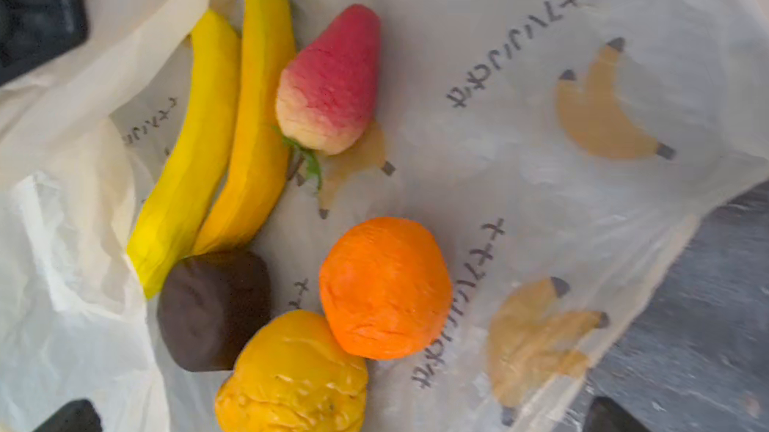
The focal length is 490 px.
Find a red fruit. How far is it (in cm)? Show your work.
Pixel: (331, 84)
Edge pixels: (322, 152), (334, 19)
Span in the image = √((334 − 322)² + (152 − 19)²) = 134 px
Real span ≈ 6.1 cm
Depth = focal length × real span ÷ span in the image = 490 × 6.1 ÷ 134 = 22.3 cm
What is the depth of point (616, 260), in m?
0.200
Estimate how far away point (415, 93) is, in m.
0.253
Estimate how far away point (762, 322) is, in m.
0.175
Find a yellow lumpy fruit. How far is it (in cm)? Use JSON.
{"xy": [292, 397], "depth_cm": 20.8}
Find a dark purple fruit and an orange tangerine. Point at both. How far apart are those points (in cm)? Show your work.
Dark purple fruit: pixel (213, 309), depth ≈ 24.8 cm
Orange tangerine: pixel (384, 287), depth ≈ 21.1 cm
Difference across the image ≈ 8.6 cm
Depth difference = 24.8 − 21.1 = 3.7 cm
Distance = √(difference across the image² + depth difference²) = √(8.6² + 3.7²) = 9.4 cm
